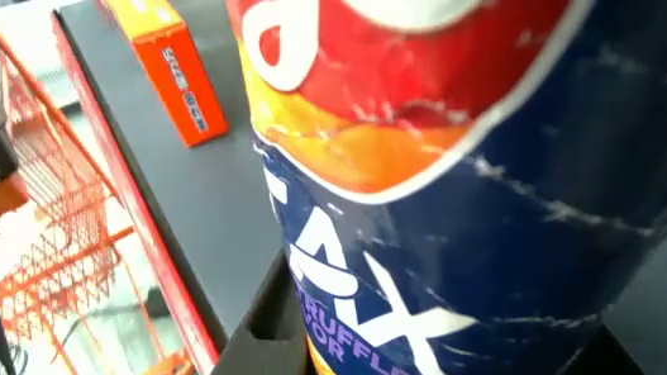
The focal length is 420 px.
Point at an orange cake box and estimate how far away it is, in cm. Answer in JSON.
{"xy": [151, 23], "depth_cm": 30.1}
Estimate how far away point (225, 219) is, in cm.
33.3
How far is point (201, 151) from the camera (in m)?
0.392
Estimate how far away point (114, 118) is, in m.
0.446
